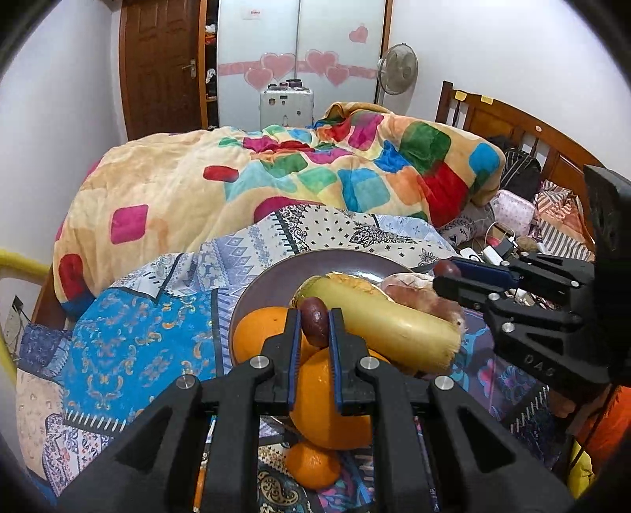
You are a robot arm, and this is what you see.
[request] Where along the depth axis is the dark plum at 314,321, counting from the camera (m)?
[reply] 0.122 m
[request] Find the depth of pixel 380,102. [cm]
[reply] 168.9 cm
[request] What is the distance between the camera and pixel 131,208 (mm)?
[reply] 381 mm
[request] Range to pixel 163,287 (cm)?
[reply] 31.6 cm
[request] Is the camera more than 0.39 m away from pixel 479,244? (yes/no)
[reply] yes
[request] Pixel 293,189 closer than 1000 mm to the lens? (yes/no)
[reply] yes
